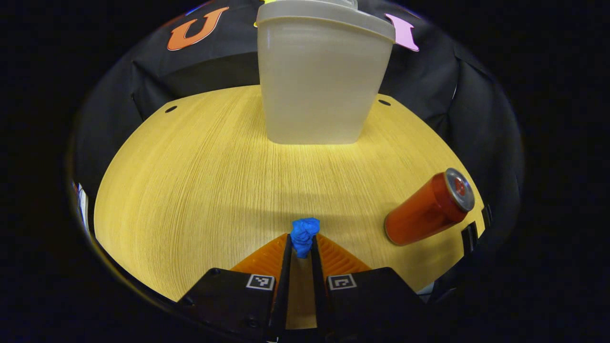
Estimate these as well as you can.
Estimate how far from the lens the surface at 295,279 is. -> About 13.4 cm
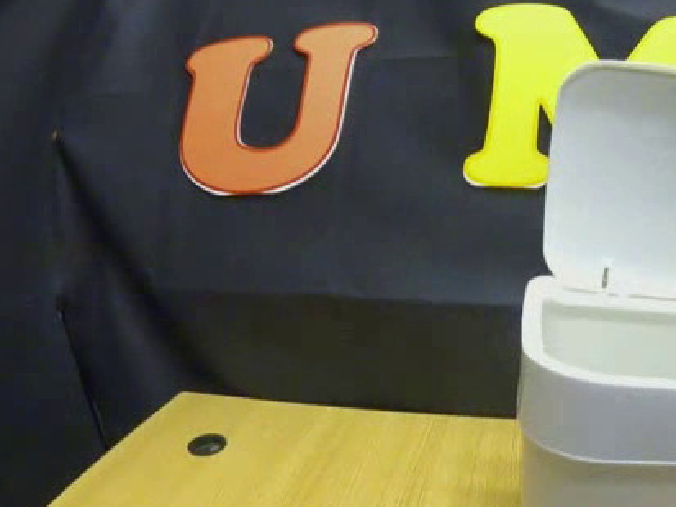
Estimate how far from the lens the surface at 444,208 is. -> About 76.2 cm
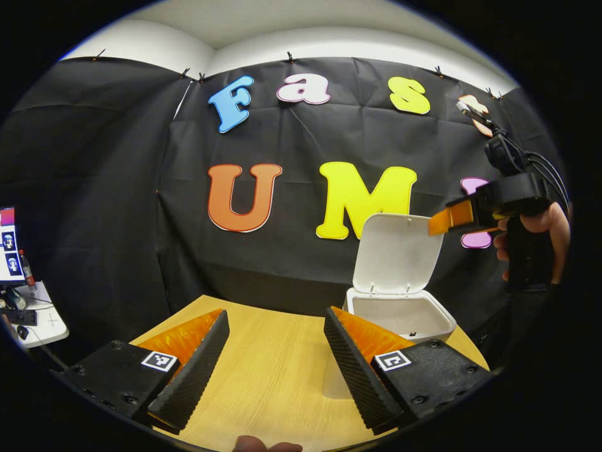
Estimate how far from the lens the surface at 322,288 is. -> About 79.4 cm
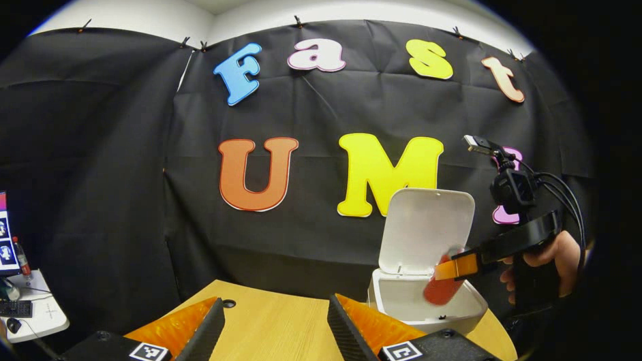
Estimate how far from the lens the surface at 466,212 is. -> About 40.0 cm
